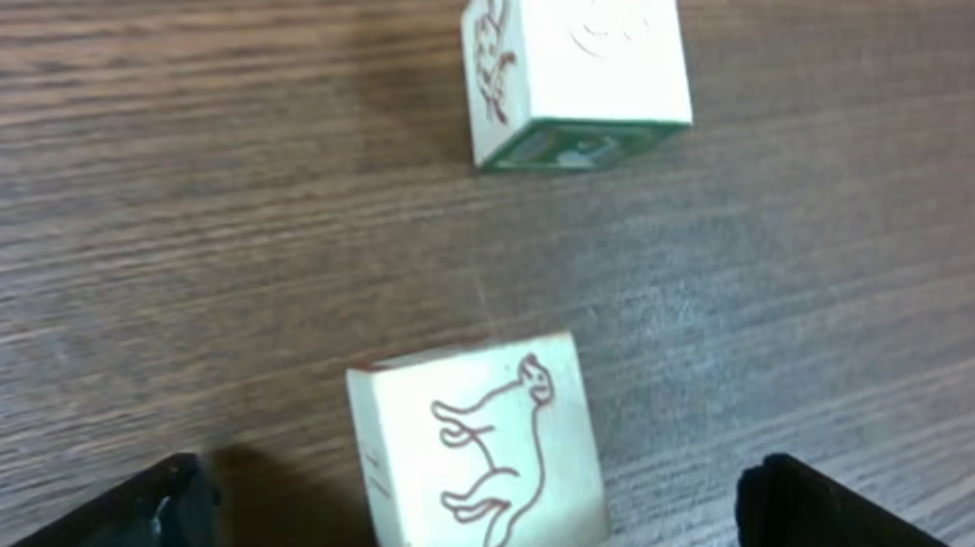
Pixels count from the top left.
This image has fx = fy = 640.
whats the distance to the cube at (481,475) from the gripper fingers 1.1 centimeters
